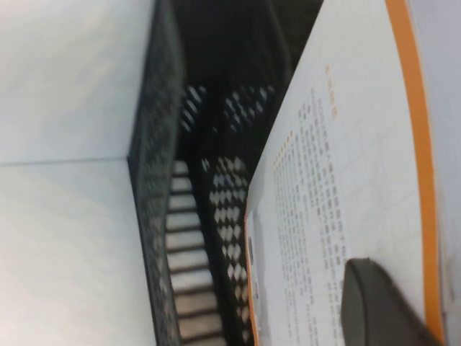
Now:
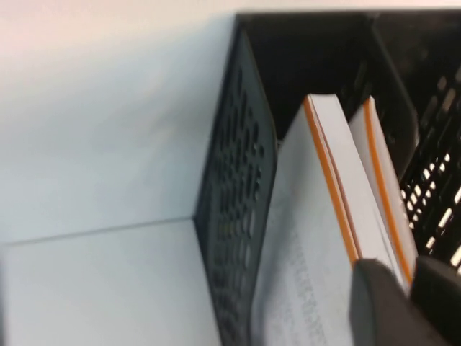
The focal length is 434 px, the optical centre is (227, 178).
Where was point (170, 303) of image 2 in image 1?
[99, 233]
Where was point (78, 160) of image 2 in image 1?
[22, 84]
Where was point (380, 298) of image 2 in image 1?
on the gripper
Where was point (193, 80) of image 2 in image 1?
[130, 21]
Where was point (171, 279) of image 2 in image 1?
[101, 213]
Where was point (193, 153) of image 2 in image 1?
[127, 92]
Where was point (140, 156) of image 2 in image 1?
[79, 88]
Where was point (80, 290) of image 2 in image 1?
[14, 216]
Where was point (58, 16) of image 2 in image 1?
out of view
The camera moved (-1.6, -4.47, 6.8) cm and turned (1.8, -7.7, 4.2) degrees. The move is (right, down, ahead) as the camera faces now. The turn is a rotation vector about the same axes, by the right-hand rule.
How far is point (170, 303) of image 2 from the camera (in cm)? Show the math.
In image 1: (99, 233)
Lens distortion: small
Without the rotation = (99, 233) rotated by (-1.8, 7.7, -4.2) degrees = (165, 252)
Parallax in y = 252 − 303 = -51 px
Pixels from centre = 252 − 178 = 74 px
Depth = (focal length × move down − pixels from centre × move ahead) ÷ parallax = (434 × (-4.47) − 74 × 6.8) ÷ (-51) = (-1939.98 − 503.2) ÷ (-51) = -2443.18 ÷ (-51) = 47.9 cm
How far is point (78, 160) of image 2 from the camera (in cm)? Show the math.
In image 1: (22, 84)
Lens distortion: small
Without the rotation = (22, 84) rotated by (-1.8, 7.7, -4.2) degrees = (85, 115)
Parallax in y = 115 − 160 = -45 px
Pixels from centre = 115 − 178 = -63 px
Depth = (focal length × move down − pixels from centre × move ahead) ÷ parallax = (434 × (-4.47) − (-63) × 6.8) ÷ (-45) = (-1939.98 − (-428.4)) ÷ (-45) = -1511.58 ÷ (-45) = 33.6 cm
